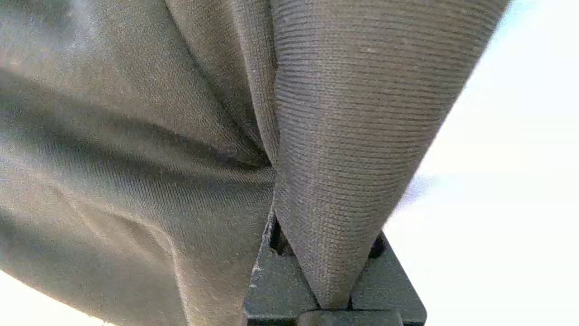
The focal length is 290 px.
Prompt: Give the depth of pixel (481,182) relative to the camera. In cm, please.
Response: Approx. 14.1 centimetres.

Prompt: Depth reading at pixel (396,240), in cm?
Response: Approx. 16.4 centimetres.

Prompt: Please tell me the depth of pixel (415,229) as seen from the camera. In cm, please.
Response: Approx. 15.9 centimetres.

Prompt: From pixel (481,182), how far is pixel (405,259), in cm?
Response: Approx. 5.8 centimetres.

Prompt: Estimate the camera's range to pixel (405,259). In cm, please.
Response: Approx. 16.5 centimetres.

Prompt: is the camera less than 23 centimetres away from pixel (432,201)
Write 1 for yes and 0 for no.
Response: 1

